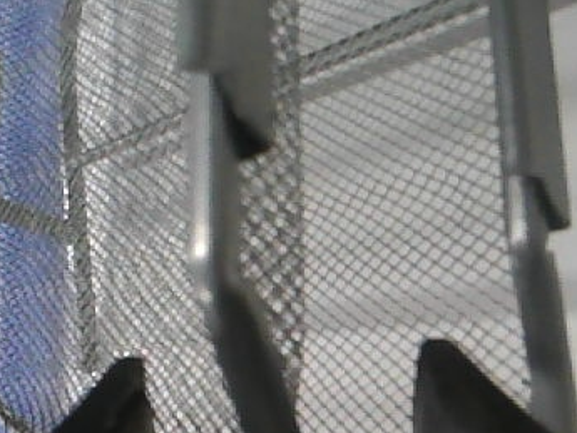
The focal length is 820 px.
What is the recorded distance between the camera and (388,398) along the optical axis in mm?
238

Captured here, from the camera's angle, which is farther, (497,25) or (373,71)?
(373,71)

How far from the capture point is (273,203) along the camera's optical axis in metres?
0.096

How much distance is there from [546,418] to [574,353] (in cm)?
6.4

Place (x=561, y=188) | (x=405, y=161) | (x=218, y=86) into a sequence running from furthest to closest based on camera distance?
(x=405, y=161)
(x=561, y=188)
(x=218, y=86)

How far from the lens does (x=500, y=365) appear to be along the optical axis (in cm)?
20.7

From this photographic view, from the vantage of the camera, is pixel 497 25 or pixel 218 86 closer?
pixel 218 86

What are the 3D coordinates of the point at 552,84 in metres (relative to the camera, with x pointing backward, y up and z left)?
(-0.129, 0.021, -0.041)

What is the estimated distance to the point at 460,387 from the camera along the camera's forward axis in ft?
0.323

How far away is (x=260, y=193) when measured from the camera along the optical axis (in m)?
0.093

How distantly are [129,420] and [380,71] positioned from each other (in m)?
0.161

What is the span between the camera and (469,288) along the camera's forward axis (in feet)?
0.714

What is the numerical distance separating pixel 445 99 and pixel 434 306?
0.056 m

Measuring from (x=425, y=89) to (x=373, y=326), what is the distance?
70mm

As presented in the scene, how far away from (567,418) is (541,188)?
40 millimetres

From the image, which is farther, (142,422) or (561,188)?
(561,188)

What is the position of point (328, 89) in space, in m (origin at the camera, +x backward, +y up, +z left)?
(-0.251, 0.039, -0.012)

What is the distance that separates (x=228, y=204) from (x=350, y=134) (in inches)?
6.35

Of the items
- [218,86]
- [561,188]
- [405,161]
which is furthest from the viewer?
[405,161]

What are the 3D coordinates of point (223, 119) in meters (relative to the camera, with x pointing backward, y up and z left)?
(-0.086, 0.010, 0.007)

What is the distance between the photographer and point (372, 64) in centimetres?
23.9

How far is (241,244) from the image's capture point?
87 millimetres

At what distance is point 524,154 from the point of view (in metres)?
0.125
